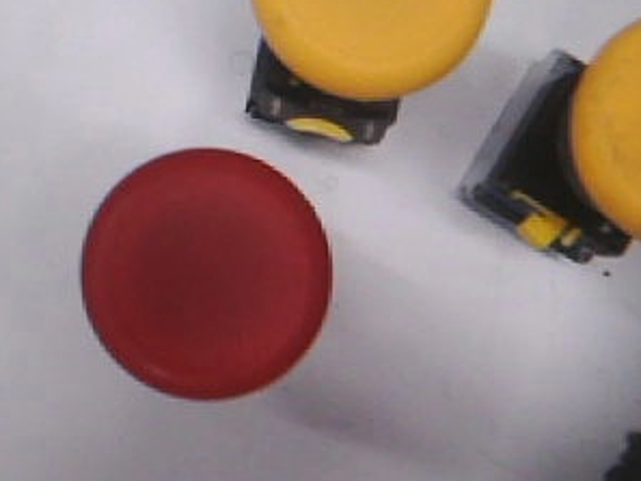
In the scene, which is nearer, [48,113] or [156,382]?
[156,382]

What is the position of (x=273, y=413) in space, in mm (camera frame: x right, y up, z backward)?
(-11, -38, -234)

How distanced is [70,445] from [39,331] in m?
0.026

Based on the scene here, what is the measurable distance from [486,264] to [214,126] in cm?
6.9

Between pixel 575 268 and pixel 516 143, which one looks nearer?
pixel 516 143

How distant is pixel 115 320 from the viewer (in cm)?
15.9

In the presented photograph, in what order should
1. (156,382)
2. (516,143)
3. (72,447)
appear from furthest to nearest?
(72,447) → (516,143) → (156,382)

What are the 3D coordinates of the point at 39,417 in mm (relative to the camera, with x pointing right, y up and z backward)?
(-61, -39, -230)

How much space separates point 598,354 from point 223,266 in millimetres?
115

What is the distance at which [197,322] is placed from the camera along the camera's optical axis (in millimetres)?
160

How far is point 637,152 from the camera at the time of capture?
167 mm

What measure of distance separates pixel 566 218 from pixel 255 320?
7.4 centimetres

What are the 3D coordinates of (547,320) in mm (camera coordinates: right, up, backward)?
(51, -18, -241)

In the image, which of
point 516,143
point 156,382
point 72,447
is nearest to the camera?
point 156,382

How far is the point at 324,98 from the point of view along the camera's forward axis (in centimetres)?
19.9

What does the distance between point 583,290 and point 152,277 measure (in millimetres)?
119

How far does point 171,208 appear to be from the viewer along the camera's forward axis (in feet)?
0.526

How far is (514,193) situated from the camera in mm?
207

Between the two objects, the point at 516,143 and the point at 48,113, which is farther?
the point at 48,113

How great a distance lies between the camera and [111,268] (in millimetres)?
159

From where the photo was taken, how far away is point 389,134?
0.240m

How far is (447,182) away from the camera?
0.240 metres

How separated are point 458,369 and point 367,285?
2.8 centimetres
